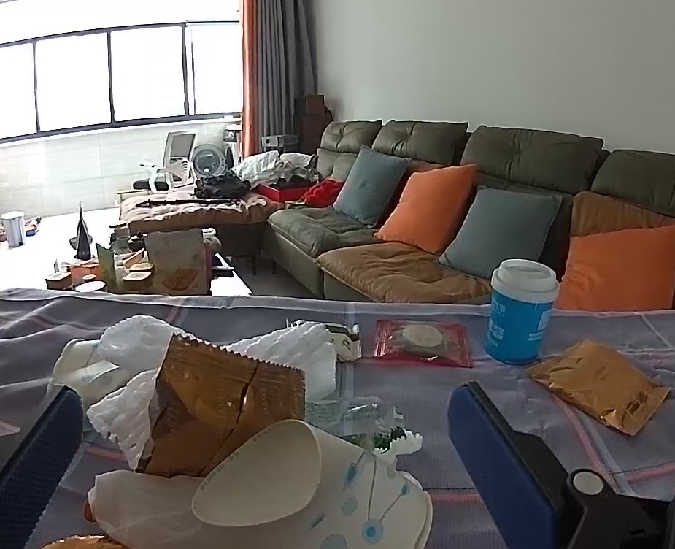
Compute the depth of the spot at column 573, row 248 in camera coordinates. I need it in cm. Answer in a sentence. The spot at column 573, row 248 appears at a camera distance of 125.9 cm.
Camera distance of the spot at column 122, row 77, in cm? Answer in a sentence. The depth of the spot at column 122, row 77 is 375.7 cm.
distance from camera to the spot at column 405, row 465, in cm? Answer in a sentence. The distance from the camera to the spot at column 405, row 465 is 24.0 cm.
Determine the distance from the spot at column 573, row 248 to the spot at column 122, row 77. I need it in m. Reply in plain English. Straight-line distance, the spot at column 573, row 248 to the spot at column 122, row 77: 4.212 m.
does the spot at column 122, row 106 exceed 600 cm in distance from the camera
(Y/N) N
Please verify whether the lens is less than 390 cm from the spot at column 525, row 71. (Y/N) Y
